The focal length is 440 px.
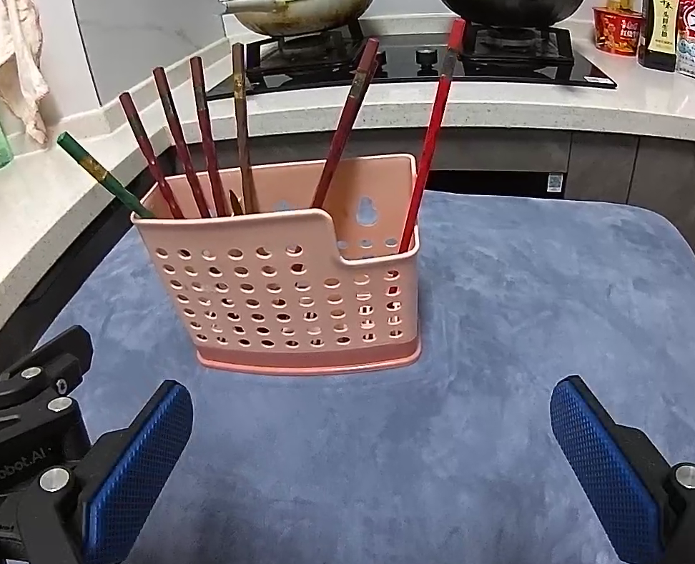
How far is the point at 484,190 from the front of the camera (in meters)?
0.69

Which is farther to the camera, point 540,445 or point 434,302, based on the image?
point 434,302

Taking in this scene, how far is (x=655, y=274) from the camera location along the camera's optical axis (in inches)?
14.20

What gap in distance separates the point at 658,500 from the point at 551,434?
23.2cm

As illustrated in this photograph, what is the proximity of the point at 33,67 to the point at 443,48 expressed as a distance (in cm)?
83.9

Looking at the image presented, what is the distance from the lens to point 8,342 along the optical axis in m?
0.41

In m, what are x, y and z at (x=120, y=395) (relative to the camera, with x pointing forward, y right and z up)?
(0.337, -0.195, -0.099)

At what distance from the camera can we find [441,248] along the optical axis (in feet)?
1.43

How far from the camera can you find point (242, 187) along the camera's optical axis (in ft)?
1.00

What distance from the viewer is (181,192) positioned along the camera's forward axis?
1.011 feet

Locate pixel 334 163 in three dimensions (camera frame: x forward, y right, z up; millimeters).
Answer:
(275, -8, 75)

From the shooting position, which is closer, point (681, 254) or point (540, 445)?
point (540, 445)

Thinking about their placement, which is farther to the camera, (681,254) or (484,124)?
(484,124)

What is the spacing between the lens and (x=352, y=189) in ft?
0.99

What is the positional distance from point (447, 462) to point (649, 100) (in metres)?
0.66

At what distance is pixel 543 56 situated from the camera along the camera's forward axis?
712mm

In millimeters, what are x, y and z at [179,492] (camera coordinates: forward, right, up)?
(269, -118, -147)

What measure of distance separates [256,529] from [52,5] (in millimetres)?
876

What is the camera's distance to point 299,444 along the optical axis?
293 mm

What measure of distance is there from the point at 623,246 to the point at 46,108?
1.01 meters

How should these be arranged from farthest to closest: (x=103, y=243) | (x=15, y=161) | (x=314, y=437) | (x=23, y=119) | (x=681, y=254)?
1. (x=15, y=161)
2. (x=23, y=119)
3. (x=103, y=243)
4. (x=681, y=254)
5. (x=314, y=437)

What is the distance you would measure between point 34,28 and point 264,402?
825mm

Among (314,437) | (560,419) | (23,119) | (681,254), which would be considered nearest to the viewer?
(560,419)
